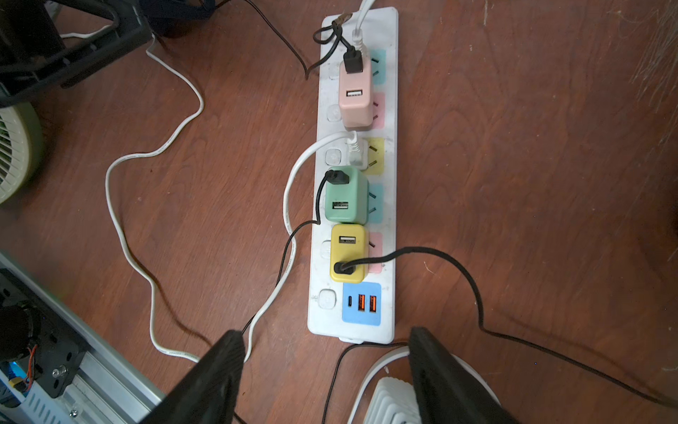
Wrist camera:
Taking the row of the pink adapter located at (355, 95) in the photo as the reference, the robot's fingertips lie below it.
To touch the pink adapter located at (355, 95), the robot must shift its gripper 17 mm to the right, 80 mm up and 141 mm forward.
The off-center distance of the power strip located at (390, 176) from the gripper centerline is 52 mm to the right.
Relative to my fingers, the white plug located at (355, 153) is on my right.
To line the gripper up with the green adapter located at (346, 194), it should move 10 mm to the right and 20 mm up.
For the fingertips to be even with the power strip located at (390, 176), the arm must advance 145 mm.
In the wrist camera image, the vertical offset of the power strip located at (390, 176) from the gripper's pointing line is 17 mm up.
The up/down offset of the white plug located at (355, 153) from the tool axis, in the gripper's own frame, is 38 mm up.
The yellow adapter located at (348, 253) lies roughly 92 mm from the fingertips.
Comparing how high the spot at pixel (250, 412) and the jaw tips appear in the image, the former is lower.
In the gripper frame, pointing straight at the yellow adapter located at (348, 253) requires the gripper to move down.
